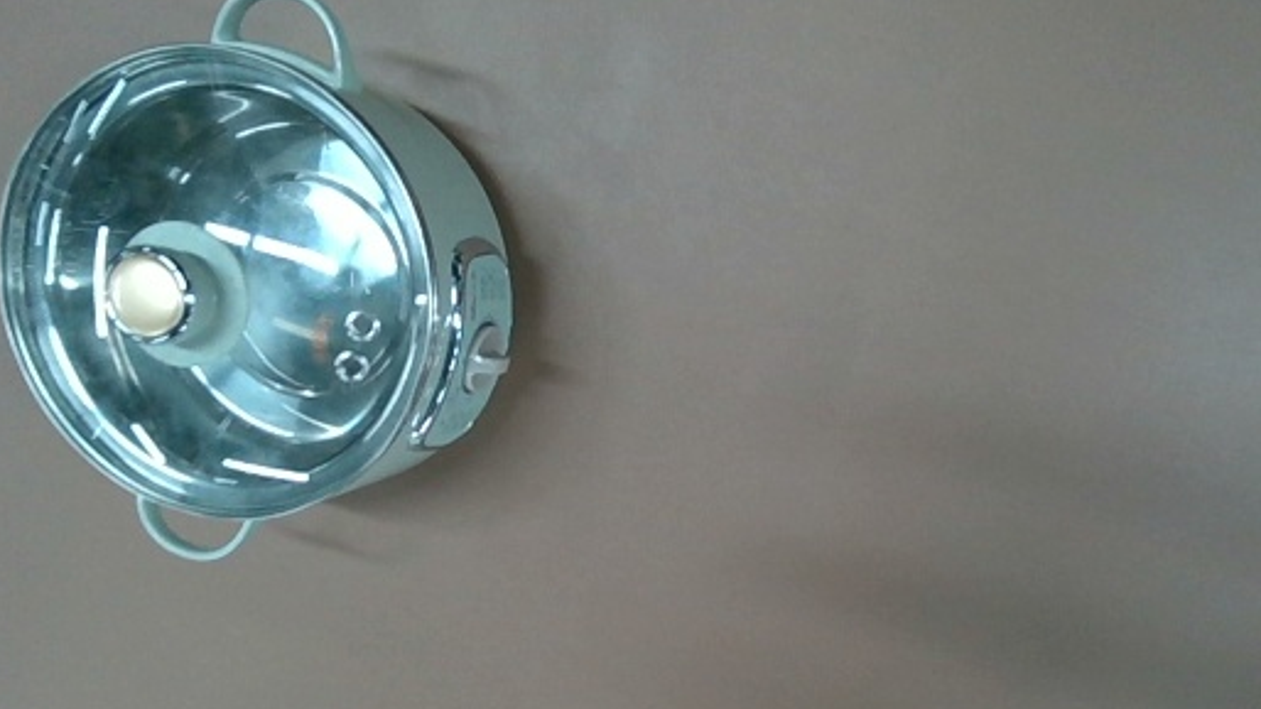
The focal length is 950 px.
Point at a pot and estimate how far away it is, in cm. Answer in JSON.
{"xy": [271, 359], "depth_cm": 57.2}
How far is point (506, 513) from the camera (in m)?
0.641
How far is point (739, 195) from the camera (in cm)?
57.9
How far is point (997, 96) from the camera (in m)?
0.550
